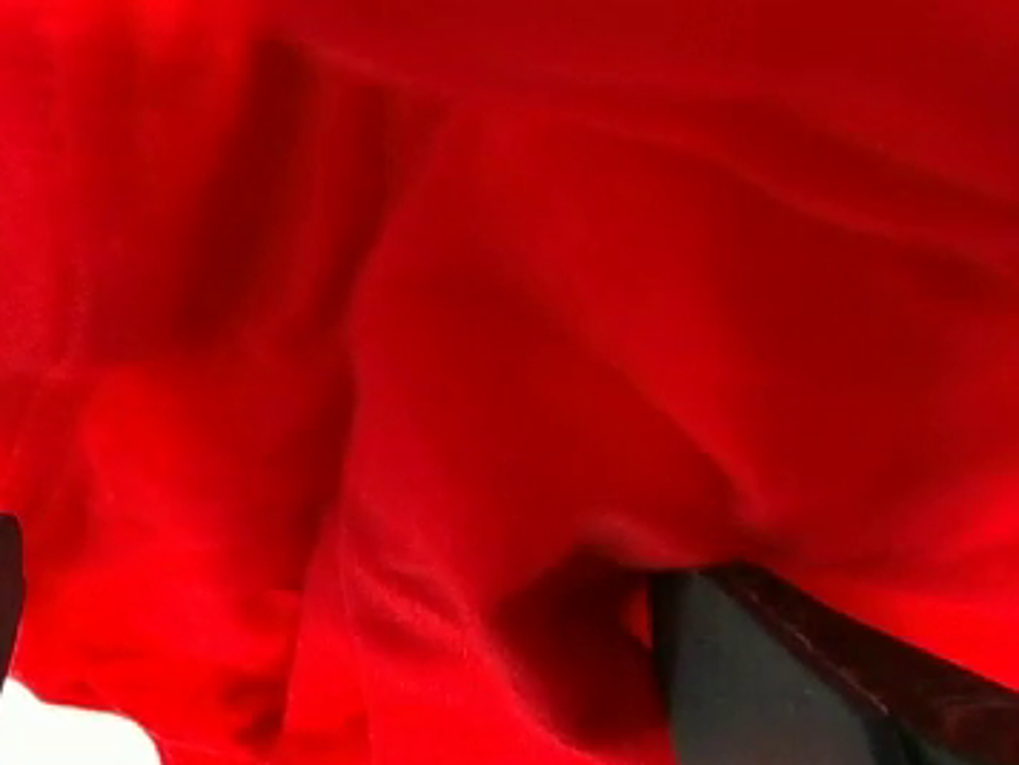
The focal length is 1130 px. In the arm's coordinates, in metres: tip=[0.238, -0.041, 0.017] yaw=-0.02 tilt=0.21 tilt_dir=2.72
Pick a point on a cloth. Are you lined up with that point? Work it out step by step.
Cloth: pixel (513, 170)
Spot straight below the gripper: (327, 544)
Offset right in the image ≈ 0.020 m
Offset up in the image ≈ 0.057 m
Image right, in the arm's axes = (cos(yaw), sin(yaw)) = (cos(-0.02), sin(-0.02)) = (1.000, -0.020)
Image up, in the arm's axes = (-sin(yaw), cos(yaw)) = (0.020, 1.000)
Move = offset right * image right + offset up * image up = 0.020 * (1.000, -0.020) + 0.057 * (0.020, 1.000) = (0.021, 0.057) m
New position = tip + move = (0.238, -0.041) + (0.021, 0.057) = (0.259, 0.016) m
Length of the move = sqrt(0.021^2 + 0.057^2) = 0.061 m
Lined up (within 0.02 m)? 0.061 >= 0.02, so no
